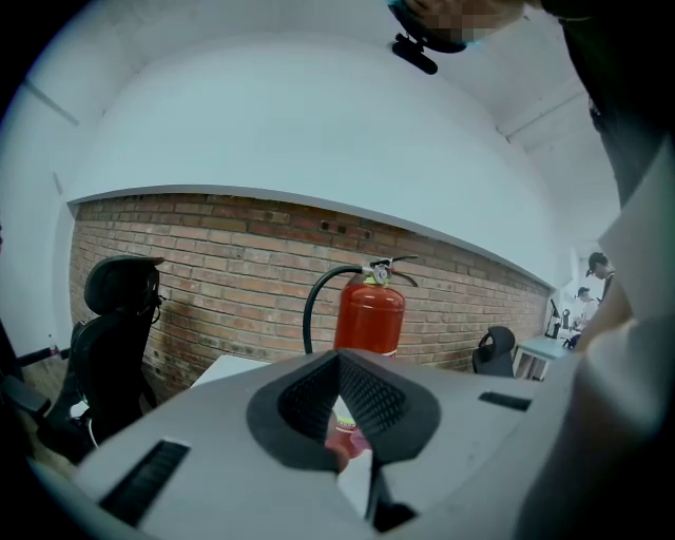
the spot at pixel (237, 256) distance from the spot at pixel (326, 207) (inches): 17
depth of the spot at pixel (310, 177) (inches): 20
the spot at pixel (351, 228) camera distance (inches): 27
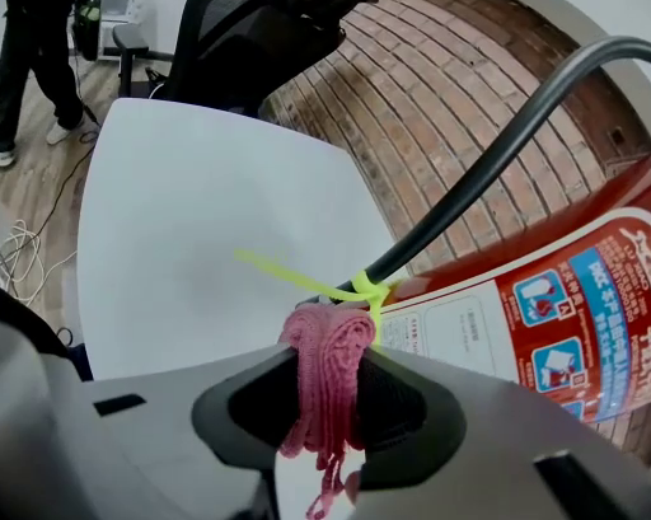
the spot at pixel (336, 219) distance from the spot at pixel (272, 117) (inches): 34
depth of the spot at pixel (212, 305) (inches): 8
the spot at pixel (150, 270) camera distance (inches): 6
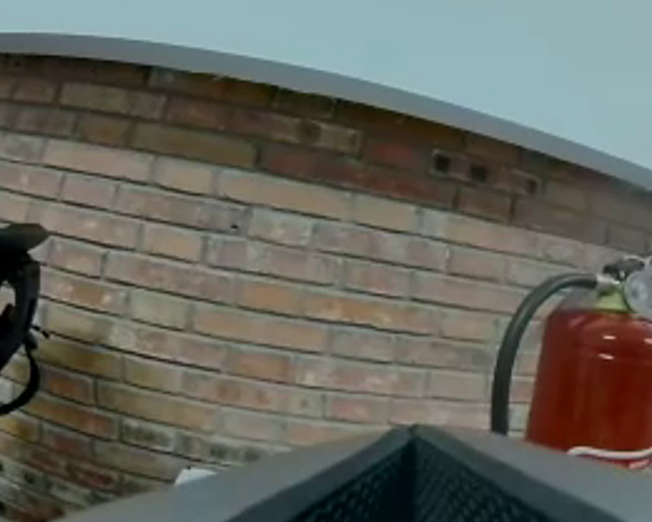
the spot at pixel (532, 417) distance from the spot at pixel (495, 400) (inches): 3
depth of the spot at pixel (216, 307) (inches): 26
the spot at pixel (372, 174) camera distance (inches): 26
